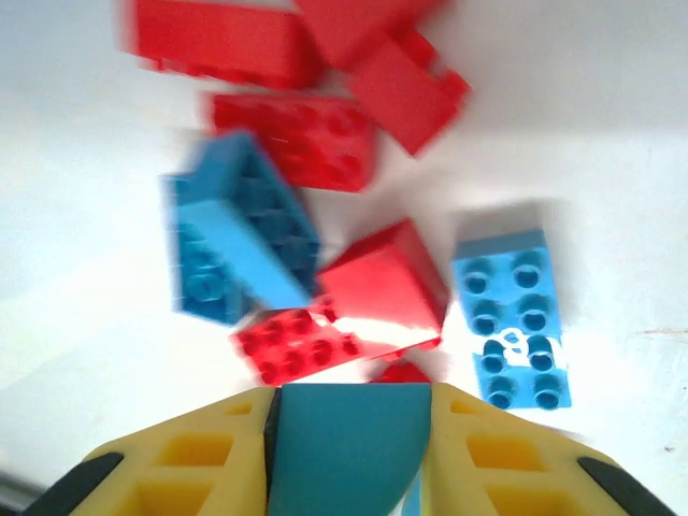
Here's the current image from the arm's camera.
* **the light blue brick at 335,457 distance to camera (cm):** 7.1
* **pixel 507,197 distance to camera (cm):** 15.3
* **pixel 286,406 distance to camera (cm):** 8.0
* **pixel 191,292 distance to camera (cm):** 19.1
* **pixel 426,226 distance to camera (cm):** 16.7
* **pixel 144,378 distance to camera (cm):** 25.9
